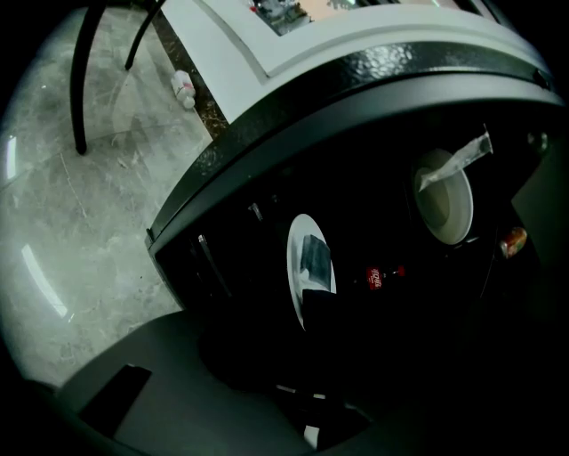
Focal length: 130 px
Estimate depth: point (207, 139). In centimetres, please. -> Approximately 37.2 centimetres.
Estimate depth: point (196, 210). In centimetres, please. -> Approximately 7.7 centimetres.
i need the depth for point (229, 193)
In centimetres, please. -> Approximately 6.3 centimetres.
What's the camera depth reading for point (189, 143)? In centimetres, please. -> Approximately 31.0 centimetres.
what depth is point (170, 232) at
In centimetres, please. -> Approximately 10.2 centimetres.
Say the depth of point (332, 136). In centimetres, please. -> Approximately 3.9 centimetres.
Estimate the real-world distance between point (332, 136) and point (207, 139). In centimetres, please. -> Approximately 51.8 centimetres.
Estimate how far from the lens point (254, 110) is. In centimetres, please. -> Approximately 4.5 centimetres.
